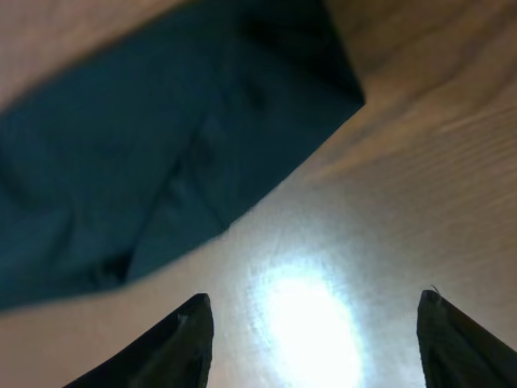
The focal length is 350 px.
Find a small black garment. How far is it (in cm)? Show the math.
Location: (137, 152)
Endpoints: (89, 57), (196, 246)
Size in pixels = √((196 - 89)² + (246 - 57)²) = 217 px
Physical size ≈ 11.5 cm
Distance from the camera = focal length × physical size / size in pixels = 350 × 11.5 / 217 = 18.5 cm
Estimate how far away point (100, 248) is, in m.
0.203
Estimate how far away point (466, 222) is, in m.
0.187
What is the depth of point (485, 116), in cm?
17.5
